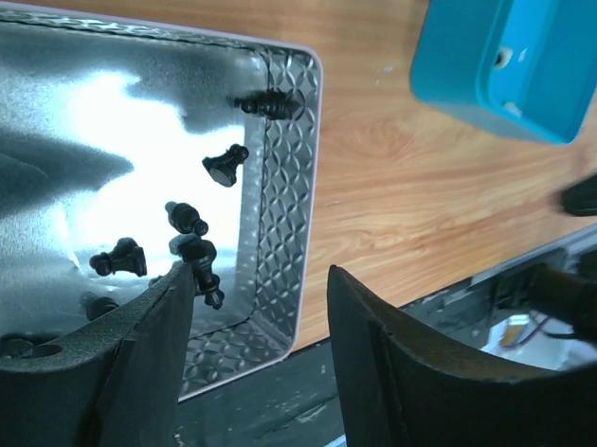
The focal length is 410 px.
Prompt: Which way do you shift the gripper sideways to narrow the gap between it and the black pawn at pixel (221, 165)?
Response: left

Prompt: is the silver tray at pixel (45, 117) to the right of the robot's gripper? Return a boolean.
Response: False

